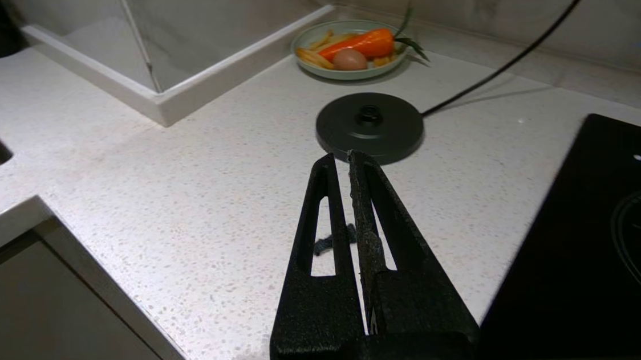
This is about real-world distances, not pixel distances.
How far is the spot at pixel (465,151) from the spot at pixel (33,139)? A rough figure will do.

I'd say 0.60 metres.

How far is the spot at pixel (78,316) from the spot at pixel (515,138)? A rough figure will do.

I'd say 0.71 metres.

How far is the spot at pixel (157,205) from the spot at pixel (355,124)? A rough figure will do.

I'd say 0.26 metres.

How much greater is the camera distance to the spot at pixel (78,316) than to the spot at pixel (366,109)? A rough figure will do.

About 0.11 metres.

